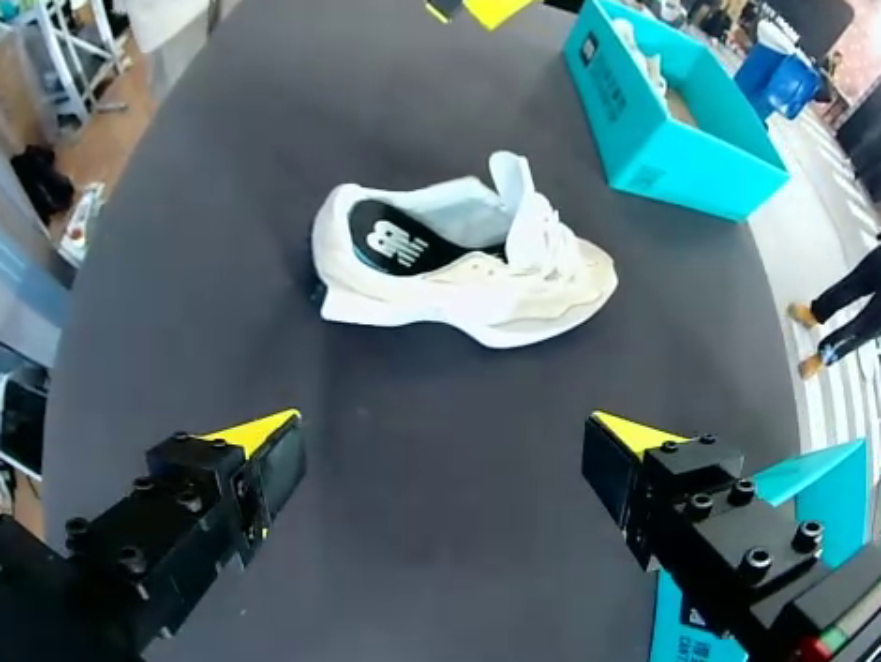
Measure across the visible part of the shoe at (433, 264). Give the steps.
True size ≈ 21.6 cm
Opposite edges: (323, 288), (574, 235)
Size in the image = √((574 − 323)² + (288 − 235)²) = 257 px
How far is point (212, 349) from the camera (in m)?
0.307
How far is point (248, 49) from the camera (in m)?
0.496
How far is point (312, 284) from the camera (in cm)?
35.6
